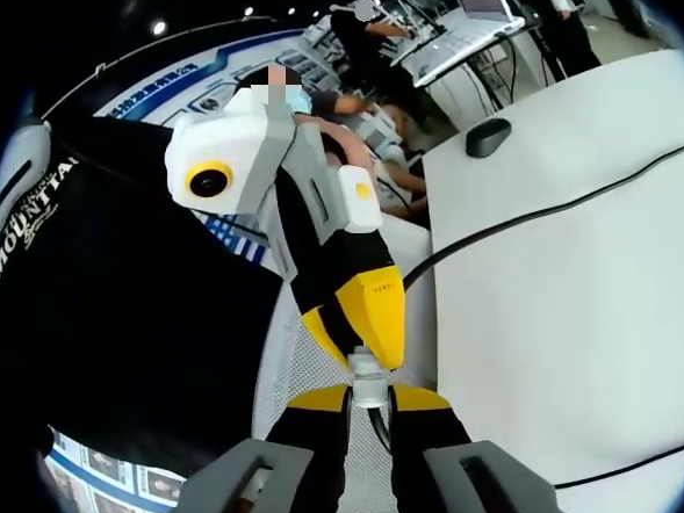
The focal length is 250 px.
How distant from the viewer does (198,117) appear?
9.5 cm

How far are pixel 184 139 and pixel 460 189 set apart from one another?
36.1cm

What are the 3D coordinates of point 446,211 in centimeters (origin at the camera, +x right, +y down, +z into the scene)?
(15.6, -6.9, 34.2)

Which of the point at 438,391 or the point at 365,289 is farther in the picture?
the point at 438,391

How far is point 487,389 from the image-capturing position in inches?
7.01

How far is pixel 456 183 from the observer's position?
1.152 ft

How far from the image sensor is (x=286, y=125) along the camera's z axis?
0.108 metres

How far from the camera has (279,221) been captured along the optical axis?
146 mm

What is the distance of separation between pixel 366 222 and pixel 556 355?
20.5 centimetres

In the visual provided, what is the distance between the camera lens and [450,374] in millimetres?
219

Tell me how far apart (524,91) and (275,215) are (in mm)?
2052

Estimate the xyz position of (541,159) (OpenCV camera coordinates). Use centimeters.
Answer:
(26.6, -13.7, 23.2)

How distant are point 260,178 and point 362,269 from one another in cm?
8.0

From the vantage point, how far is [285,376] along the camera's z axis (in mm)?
236

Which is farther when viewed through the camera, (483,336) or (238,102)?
(483,336)

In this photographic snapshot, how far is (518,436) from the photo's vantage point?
12.6cm

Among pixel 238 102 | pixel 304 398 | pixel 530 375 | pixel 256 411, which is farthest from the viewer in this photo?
pixel 256 411

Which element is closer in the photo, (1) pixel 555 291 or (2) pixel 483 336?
(1) pixel 555 291

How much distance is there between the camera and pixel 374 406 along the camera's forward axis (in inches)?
3.99

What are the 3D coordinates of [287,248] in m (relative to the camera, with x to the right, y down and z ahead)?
(-0.032, -0.005, 0.144)

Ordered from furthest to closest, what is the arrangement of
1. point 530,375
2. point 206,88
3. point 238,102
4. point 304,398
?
point 206,88
point 530,375
point 238,102
point 304,398

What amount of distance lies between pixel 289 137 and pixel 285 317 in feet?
0.687

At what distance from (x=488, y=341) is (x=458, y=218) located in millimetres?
181
